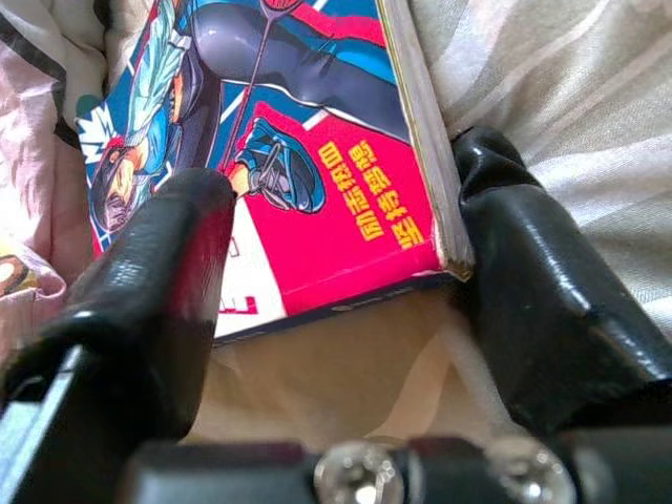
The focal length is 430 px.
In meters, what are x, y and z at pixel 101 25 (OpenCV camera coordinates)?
(-0.150, -0.145, 0.273)

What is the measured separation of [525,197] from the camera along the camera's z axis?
0.239 feet

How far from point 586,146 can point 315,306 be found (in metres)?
0.070

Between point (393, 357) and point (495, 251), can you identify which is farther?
point (393, 357)

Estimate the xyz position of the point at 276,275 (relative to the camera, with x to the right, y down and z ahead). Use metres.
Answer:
(-0.015, 0.008, 0.114)

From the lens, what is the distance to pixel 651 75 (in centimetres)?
7.9

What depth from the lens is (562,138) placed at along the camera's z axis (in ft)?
0.299

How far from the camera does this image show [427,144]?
0.283ft

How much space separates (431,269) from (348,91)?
49 mm

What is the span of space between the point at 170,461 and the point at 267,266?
74 millimetres

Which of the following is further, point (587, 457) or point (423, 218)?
point (423, 218)

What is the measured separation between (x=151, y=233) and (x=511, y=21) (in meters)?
0.089

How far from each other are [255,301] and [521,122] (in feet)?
0.272

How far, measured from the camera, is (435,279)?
86 millimetres

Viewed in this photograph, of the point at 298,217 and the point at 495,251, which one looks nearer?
the point at 495,251

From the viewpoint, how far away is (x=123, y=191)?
198 mm

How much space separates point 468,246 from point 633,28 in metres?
0.052

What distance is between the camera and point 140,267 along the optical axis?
0.188ft

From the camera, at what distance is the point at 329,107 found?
0.344ft

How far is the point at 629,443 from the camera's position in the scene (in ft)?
0.158

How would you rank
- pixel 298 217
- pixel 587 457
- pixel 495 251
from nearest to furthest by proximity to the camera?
pixel 587 457
pixel 495 251
pixel 298 217

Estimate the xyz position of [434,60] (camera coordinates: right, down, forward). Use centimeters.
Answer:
(2.6, -4.7, 10.4)

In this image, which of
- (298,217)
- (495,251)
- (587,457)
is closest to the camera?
(587,457)
